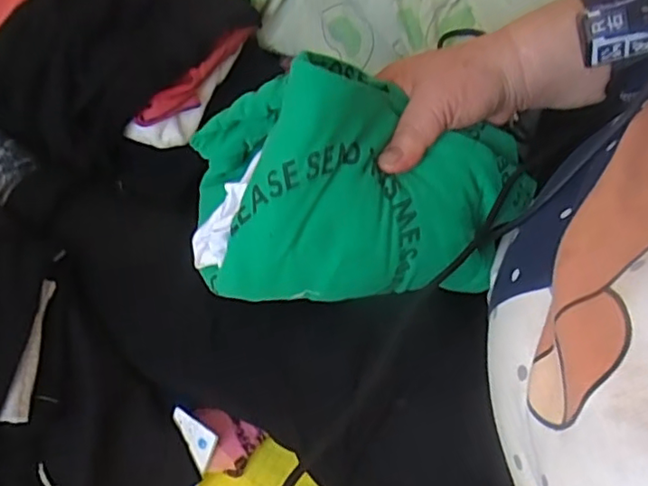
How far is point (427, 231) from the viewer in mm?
390

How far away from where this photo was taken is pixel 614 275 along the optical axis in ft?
0.862

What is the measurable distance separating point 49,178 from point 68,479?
26.3cm

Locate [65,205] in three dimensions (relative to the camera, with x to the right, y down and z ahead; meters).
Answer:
(-0.230, -0.033, 0.549)

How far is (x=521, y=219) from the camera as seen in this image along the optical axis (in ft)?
1.215

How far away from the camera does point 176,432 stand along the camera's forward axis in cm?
50.3

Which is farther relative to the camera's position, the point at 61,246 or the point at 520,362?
the point at 61,246

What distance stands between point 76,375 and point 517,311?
33.4 cm

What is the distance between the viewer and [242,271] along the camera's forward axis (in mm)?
374

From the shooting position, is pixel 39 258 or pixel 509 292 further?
pixel 39 258

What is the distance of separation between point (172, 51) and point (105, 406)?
0.330 meters

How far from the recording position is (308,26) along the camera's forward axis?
0.649 metres

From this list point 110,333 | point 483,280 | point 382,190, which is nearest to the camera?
point 382,190

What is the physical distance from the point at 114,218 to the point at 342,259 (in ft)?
0.897

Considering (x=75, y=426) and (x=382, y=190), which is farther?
(x=75, y=426)

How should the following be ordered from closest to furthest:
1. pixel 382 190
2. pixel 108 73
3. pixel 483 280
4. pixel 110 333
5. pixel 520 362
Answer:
1. pixel 520 362
2. pixel 382 190
3. pixel 483 280
4. pixel 110 333
5. pixel 108 73

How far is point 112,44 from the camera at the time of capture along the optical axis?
0.572 m

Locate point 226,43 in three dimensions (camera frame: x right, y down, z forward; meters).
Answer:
(-0.096, -0.197, 0.610)

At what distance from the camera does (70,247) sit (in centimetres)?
51.8

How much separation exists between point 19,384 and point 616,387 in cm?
39.9

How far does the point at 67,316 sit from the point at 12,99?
23.2 centimetres

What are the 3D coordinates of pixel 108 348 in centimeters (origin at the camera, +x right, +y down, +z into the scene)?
(-17.2, 8.4, 49.0)

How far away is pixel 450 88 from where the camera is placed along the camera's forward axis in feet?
1.273
